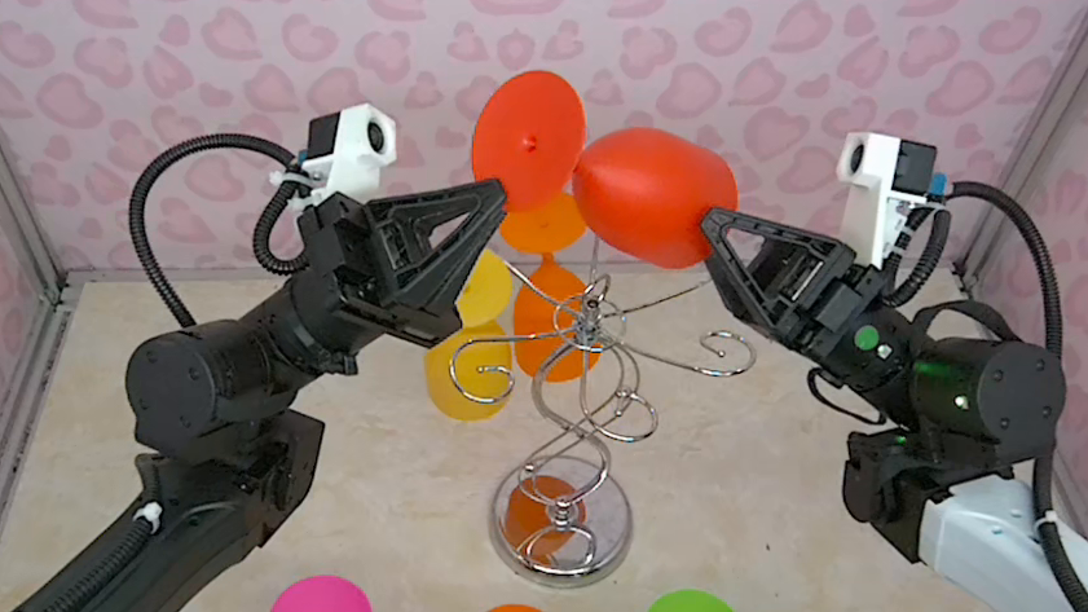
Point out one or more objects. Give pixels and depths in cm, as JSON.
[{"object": "chrome wire glass rack", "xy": [562, 519], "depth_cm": 98.4}]
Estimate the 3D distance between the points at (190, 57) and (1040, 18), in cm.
89.1
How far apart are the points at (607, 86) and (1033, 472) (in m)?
0.63
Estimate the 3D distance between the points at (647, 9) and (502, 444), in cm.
48.2
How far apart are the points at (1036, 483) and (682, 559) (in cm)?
43.9
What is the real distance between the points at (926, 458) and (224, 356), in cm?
41.9
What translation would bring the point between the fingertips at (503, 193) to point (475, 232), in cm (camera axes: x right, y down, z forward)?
-1.5, 2.2, -0.4
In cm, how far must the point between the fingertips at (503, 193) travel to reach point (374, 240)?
7.6
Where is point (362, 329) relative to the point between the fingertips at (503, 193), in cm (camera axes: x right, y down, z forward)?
-7.9, 7.3, 2.4
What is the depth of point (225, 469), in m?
0.57
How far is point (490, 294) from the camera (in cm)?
75.9
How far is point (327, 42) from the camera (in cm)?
102.6
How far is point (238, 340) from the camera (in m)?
0.53
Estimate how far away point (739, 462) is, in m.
1.05
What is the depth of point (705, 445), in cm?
106.5
